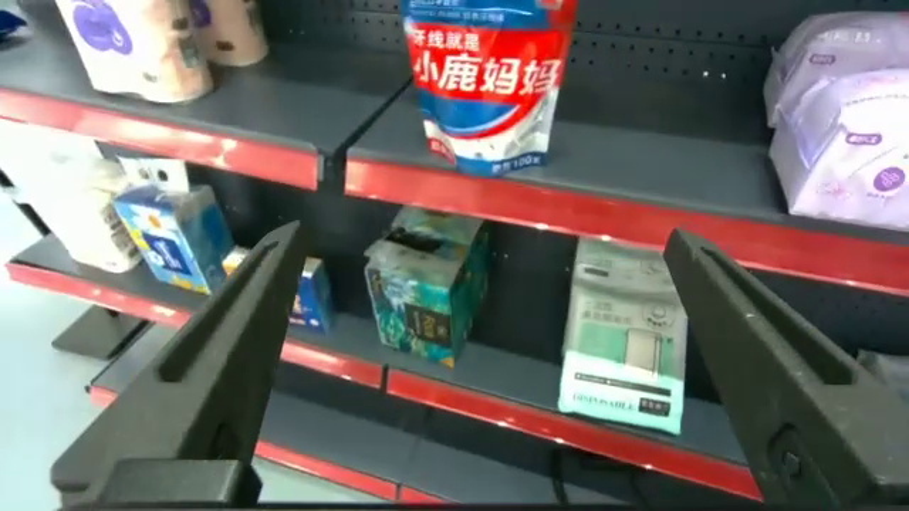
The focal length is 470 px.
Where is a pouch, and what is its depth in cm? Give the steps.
Pixel: (490, 78)
Edges: (418, 88), (558, 88)
Span in pixels = 558 - 418 = 140 px
Actual span: about 12.8 cm
Depth = focal length * actual span / span in pixels = 470 * 12.8 / 140 = 43.0 cm
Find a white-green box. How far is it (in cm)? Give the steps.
Pixel: (621, 348)
Edges: (565, 327), (686, 343)
Span in pixels = sqrt((686 - 565)^2 + (343 - 327)^2) = 122 px
Actual span: about 17.6 cm
Depth = focal length * actual span / span in pixels = 470 * 17.6 / 122 = 67.8 cm
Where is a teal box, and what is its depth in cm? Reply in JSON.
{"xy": [426, 284], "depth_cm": 62.7}
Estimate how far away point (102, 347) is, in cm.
124.2
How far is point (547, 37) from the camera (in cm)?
37.7
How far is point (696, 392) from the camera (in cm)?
72.8
